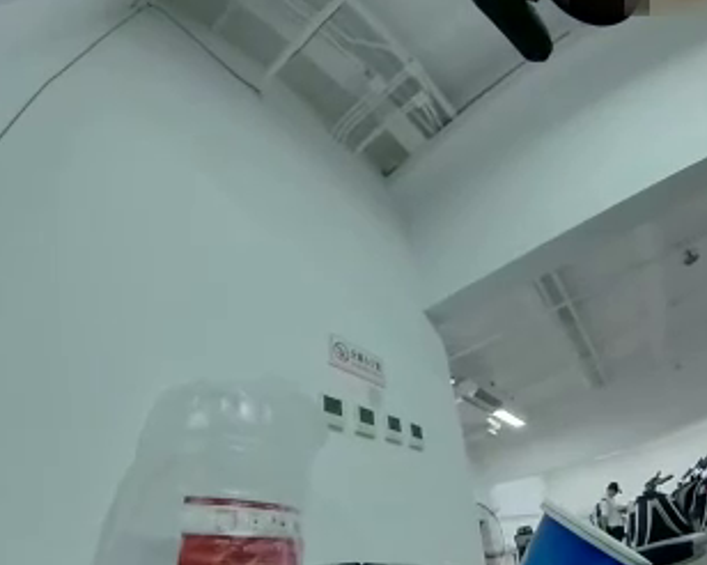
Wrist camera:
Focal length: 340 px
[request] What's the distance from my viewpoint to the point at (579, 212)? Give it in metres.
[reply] 1.428
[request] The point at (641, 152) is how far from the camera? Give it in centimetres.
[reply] 131.0
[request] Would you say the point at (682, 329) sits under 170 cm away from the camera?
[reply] nope
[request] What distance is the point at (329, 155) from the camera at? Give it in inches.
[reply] 79.6
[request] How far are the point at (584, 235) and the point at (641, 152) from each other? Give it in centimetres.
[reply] 47.2
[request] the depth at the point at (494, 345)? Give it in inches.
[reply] 161.9
